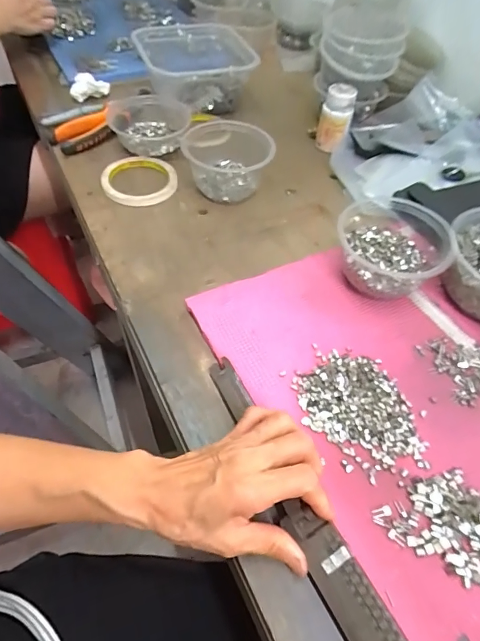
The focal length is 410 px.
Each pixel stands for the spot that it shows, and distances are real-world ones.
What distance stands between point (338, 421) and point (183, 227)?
0.960 ft

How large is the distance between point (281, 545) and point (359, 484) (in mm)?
80

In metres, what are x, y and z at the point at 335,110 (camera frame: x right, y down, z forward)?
(0.133, -0.293, 0.567)

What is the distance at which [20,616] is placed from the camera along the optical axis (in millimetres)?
361

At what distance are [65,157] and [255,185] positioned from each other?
0.885 feet

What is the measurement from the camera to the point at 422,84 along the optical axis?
2.048 feet

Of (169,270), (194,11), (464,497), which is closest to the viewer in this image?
(464,497)

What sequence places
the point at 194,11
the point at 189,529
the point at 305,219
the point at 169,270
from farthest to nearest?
the point at 194,11 → the point at 305,219 → the point at 169,270 → the point at 189,529

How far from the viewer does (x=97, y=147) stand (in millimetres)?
582

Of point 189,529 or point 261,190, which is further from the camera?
point 261,190

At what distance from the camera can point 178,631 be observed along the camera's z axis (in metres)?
0.456

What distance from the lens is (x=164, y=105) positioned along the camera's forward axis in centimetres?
60.2

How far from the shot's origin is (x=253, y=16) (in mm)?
860

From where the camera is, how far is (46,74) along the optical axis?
699mm

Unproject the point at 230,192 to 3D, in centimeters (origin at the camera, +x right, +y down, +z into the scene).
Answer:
(-1.2, -16.7, 53.1)

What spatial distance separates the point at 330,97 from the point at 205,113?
0.648ft

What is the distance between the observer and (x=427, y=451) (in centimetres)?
33.9

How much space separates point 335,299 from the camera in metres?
0.430

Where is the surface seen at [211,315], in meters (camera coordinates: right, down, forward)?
(-0.028, -0.005, 0.406)

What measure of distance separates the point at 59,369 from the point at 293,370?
37.91 inches

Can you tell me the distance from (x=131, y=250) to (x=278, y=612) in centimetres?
37.6

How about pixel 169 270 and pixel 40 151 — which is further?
pixel 40 151

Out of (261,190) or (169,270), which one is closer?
(169,270)
